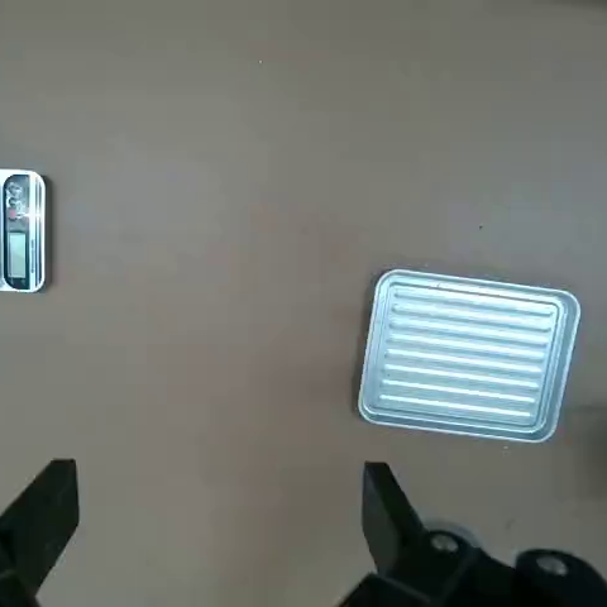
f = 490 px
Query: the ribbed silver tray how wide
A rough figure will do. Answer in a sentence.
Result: The estimated width of the ribbed silver tray is 257 millimeters.
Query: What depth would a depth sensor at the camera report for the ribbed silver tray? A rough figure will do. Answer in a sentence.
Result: The ribbed silver tray appears at a camera distance of 625 millimeters.
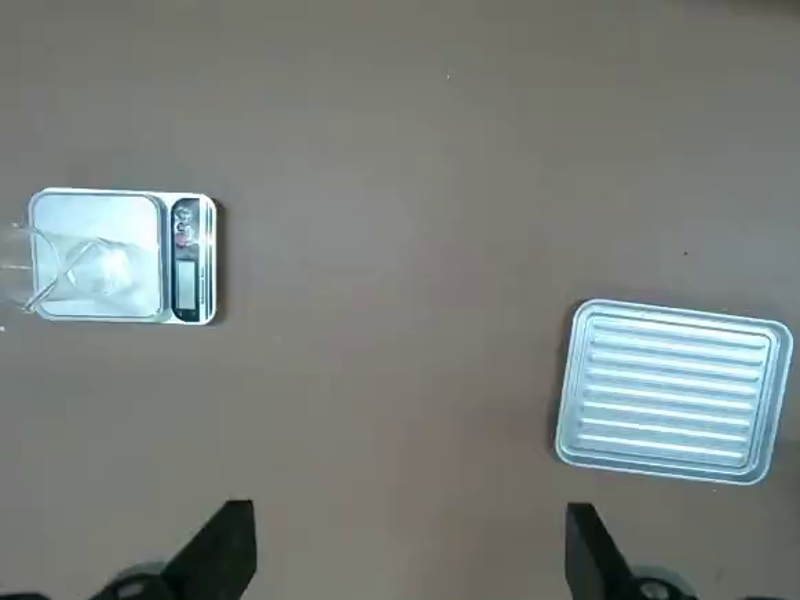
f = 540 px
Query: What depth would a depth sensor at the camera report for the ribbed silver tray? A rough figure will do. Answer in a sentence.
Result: The ribbed silver tray appears at a camera distance of 631 millimeters.
